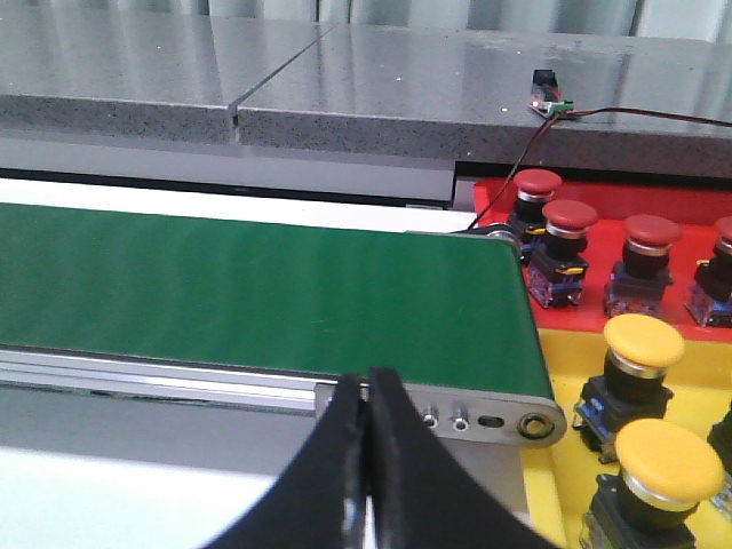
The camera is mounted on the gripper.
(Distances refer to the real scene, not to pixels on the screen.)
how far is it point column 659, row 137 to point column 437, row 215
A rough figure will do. 21 cm.
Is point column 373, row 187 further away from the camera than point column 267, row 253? Yes.
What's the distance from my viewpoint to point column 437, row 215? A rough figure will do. 58 cm.
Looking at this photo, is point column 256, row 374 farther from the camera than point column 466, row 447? No.
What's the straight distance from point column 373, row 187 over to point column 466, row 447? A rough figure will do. 33 cm.
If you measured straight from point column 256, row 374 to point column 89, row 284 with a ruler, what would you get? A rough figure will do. 13 cm.
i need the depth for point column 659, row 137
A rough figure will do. 52 cm.
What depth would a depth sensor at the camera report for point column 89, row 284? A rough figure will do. 32 cm.
